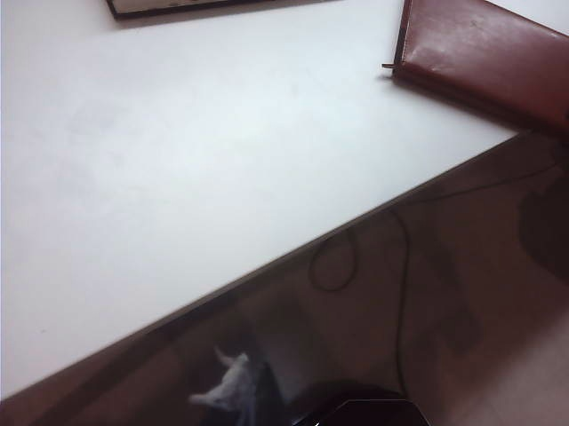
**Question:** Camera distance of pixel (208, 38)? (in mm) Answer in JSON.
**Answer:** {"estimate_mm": 356}

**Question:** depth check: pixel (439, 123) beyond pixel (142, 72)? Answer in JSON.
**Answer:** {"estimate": true}

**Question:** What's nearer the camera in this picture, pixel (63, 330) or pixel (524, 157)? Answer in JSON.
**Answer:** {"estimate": "pixel (63, 330)"}

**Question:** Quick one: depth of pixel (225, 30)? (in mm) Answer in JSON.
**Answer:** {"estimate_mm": 366}

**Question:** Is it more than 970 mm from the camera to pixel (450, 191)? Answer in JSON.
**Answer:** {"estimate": true}

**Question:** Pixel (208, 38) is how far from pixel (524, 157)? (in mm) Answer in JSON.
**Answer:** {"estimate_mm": 1391}

